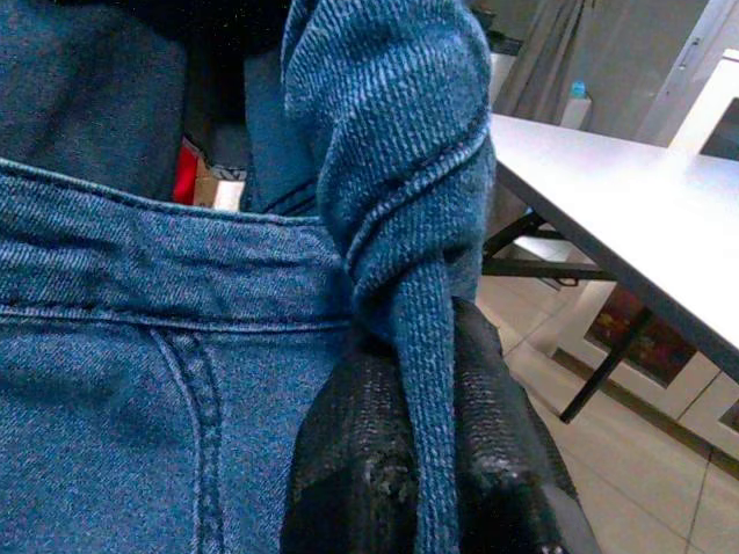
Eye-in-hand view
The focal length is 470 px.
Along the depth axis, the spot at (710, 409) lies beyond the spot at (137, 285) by 89.6 cm.
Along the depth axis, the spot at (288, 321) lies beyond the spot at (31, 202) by 2.0 cm.
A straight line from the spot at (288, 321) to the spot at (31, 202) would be 5.5 cm long.
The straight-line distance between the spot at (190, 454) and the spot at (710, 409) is 119.8 cm.
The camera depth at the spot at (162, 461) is 9.8 cm.
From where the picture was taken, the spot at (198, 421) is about 10.0 cm away.
